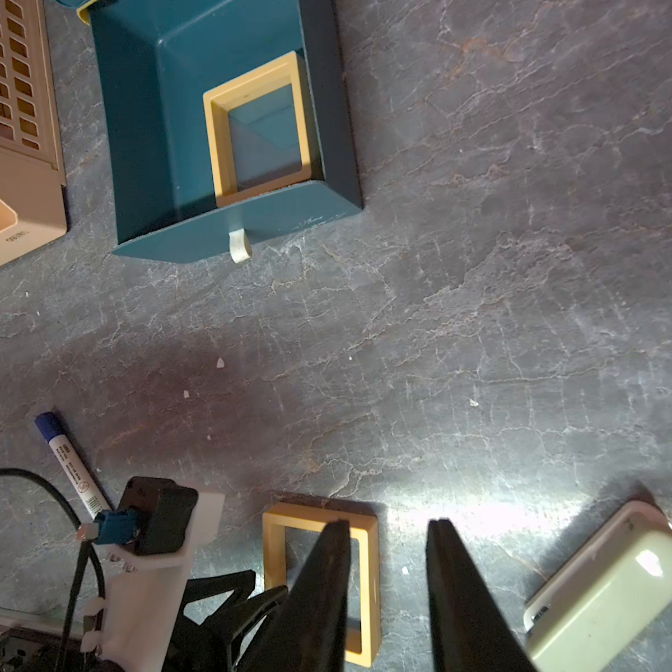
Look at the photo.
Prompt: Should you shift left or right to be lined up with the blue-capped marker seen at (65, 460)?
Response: left

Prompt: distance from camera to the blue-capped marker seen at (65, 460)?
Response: 38.5 cm

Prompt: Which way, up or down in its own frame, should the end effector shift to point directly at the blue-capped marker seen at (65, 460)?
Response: down

